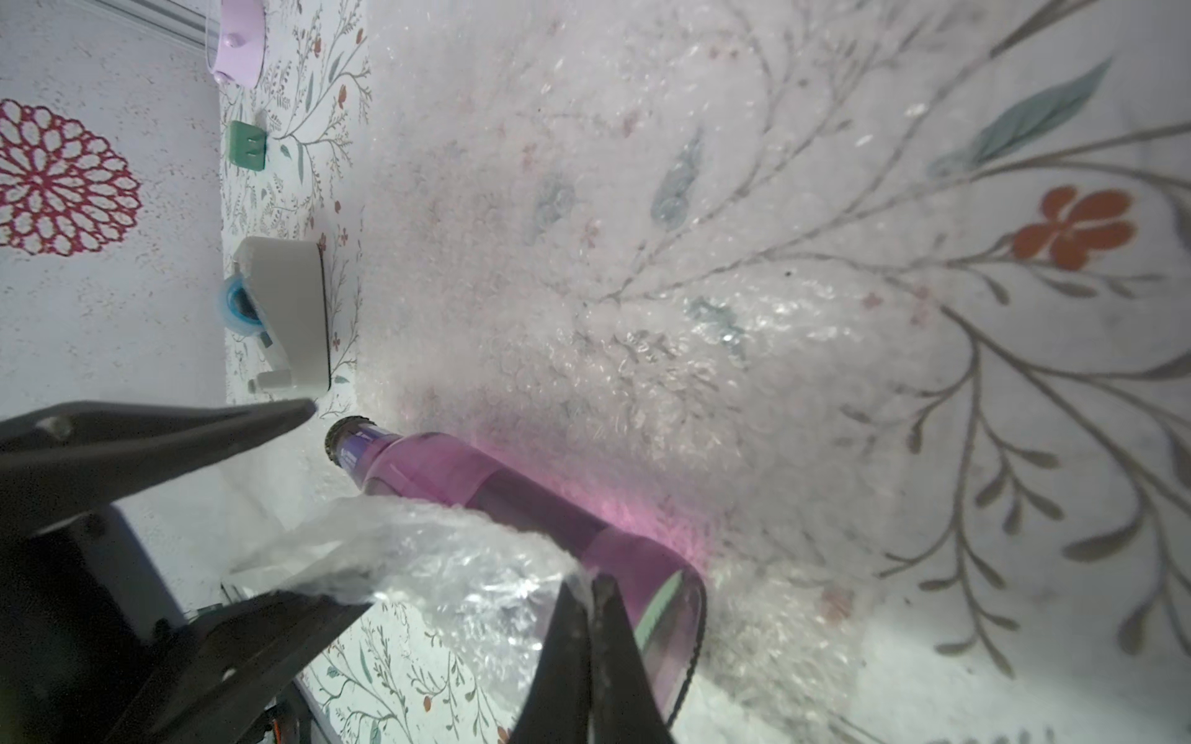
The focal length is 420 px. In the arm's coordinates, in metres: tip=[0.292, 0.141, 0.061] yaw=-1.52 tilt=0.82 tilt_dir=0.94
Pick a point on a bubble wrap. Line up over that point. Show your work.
Bubble wrap: pixel (580, 258)
Going straight down, the gripper lands at: (695, 535)
Gap right in the image ~ -0.047 m
Gap up in the image ~ 0.091 m
Image right, in the arm's axes = (cos(yaw), sin(yaw)) = (cos(-1.52), sin(-1.52)) = (0.051, -0.999)
Image up, in the arm's axes = (-sin(yaw), cos(yaw)) = (0.999, 0.051)
Move = gap right * image right + gap up * image up = -0.047 * (0.051, -0.999) + 0.091 * (0.999, 0.051) = (0.089, 0.052) m
New position = tip + move = (0.292, 0.141) + (0.089, 0.052) = (0.381, 0.193) m
Distance to move = sqrt(0.089**2 + 0.052**2) = 0.103 m
Already lined up (within 0.02 m)? 0.103 >= 0.02, so no
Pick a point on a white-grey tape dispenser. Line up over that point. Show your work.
White-grey tape dispenser: pixel (289, 309)
Going straight down, the gripper lands at: (695, 535)
Gap right in the image ~ -0.322 m
Gap up in the image ~ 0.091 m
Image right, in the arm's axes = (cos(yaw), sin(yaw)) = (cos(-1.52), sin(-1.52)) = (0.051, -0.999)
Image up, in the arm's axes = (-sin(yaw), cos(yaw)) = (0.999, 0.051)
Move = gap right * image right + gap up * image up = -0.322 * (0.051, -0.999) + 0.091 * (0.999, 0.051) = (0.074, 0.326) m
New position = tip + move = (0.292, 0.141) + (0.074, 0.326) = (0.366, 0.467) m
Distance to move = sqrt(0.074**2 + 0.326**2) = 0.334 m
Already lined up (within 0.02 m)? 0.334 >= 0.02, so no
